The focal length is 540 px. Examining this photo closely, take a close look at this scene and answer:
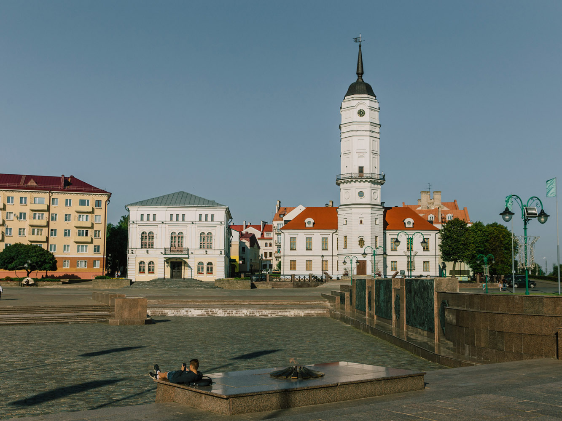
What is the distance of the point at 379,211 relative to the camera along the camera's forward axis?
78247 millimetres

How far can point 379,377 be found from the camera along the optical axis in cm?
897

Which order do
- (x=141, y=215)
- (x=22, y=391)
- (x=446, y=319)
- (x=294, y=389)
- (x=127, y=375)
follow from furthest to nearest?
(x=141, y=215) → (x=446, y=319) → (x=127, y=375) → (x=22, y=391) → (x=294, y=389)

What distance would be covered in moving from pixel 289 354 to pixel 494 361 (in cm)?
601

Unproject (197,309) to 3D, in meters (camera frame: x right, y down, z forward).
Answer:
(-4.76, 5.64, 30.56)

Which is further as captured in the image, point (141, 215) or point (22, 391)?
point (141, 215)

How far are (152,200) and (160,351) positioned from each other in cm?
6177

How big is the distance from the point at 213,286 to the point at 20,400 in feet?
175

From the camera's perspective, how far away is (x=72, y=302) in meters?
32.5

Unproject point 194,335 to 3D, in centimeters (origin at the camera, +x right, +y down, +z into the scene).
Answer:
(-339, 489, 2091)

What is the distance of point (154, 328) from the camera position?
933 inches

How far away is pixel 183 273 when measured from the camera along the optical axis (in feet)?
246

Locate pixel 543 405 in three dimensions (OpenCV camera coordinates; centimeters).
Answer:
(353, 263, 717)

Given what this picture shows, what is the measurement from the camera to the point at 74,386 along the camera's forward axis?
11282 millimetres

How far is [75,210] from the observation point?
80159 millimetres

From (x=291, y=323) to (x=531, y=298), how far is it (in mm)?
15560

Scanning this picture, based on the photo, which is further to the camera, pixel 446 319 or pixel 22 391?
pixel 446 319

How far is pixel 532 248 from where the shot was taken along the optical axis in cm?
5965

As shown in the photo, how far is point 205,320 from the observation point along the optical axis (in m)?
28.1

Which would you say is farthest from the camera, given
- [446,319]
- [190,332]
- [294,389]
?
[190,332]

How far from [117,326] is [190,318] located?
5.61m

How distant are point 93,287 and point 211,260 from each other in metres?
19.1

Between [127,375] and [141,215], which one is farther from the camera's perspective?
[141,215]
